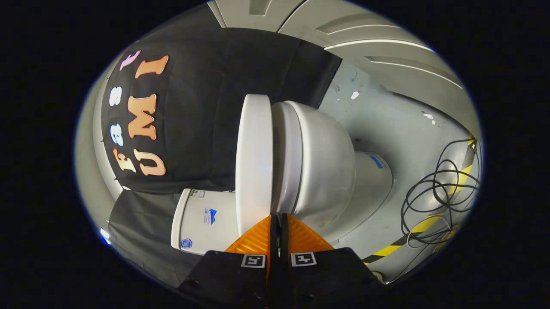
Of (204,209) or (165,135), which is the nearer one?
(204,209)

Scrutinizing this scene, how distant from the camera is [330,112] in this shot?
2.383ft

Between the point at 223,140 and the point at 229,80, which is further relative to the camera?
the point at 223,140

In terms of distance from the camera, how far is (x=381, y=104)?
1.305 feet

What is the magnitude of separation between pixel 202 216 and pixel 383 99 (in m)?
0.893

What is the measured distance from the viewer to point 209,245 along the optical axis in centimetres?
37.1

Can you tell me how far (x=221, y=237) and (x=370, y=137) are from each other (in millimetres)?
720

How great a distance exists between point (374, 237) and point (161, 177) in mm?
1750

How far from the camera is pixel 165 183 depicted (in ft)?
3.708

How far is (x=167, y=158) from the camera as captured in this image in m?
0.954

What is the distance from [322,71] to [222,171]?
48.88 inches

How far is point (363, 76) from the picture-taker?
0.456m

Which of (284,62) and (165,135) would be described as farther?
(165,135)

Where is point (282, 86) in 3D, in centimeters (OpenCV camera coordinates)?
(1.8, -53.7, 77.4)

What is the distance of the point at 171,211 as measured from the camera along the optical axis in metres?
1.005

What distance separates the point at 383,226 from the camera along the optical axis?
1.103 feet

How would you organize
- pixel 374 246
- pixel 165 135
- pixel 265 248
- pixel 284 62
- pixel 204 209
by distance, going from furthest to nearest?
pixel 165 135 → pixel 284 62 → pixel 204 209 → pixel 374 246 → pixel 265 248

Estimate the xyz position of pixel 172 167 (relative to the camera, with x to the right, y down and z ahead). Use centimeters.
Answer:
(-99.3, 7.5, 104.2)

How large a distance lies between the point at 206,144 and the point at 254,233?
1.048m

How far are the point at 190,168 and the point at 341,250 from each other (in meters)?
1.339

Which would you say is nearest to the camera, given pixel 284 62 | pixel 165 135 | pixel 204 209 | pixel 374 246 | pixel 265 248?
pixel 265 248

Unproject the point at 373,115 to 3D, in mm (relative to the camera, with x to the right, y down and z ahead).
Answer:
(377, -209, 446)

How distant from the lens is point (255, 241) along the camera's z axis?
0.090m
